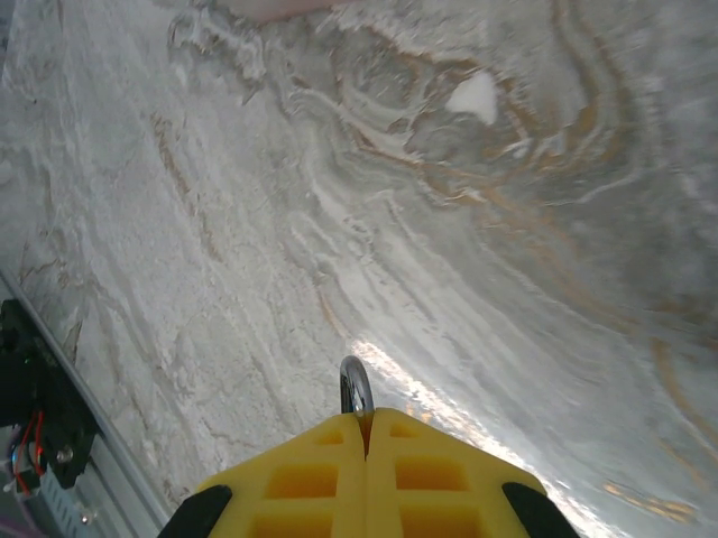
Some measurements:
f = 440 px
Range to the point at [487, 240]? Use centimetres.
16.4 centimetres
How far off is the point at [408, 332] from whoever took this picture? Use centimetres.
18.2 centimetres
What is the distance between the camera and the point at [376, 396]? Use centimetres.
19.1 centimetres
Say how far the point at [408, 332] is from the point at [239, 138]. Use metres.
0.146 metres
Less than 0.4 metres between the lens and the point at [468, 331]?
yes
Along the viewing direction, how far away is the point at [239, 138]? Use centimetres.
24.4 centimetres
